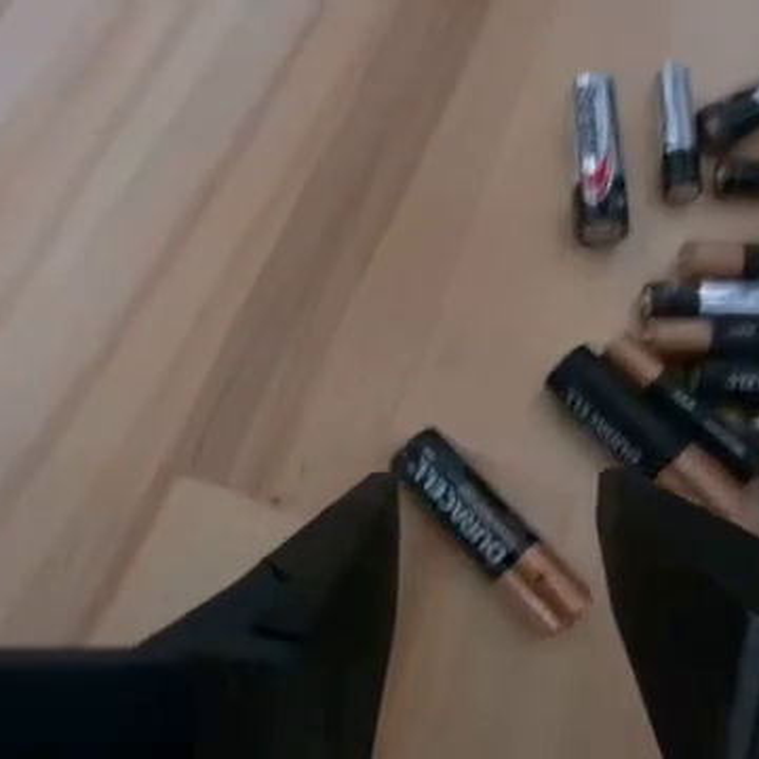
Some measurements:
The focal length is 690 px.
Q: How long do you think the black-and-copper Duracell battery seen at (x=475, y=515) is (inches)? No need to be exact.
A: Roughly 2 in
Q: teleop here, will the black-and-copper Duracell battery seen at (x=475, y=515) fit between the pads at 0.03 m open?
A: Yes
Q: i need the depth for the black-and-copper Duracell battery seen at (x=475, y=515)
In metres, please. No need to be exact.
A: Roughly 0.14 m
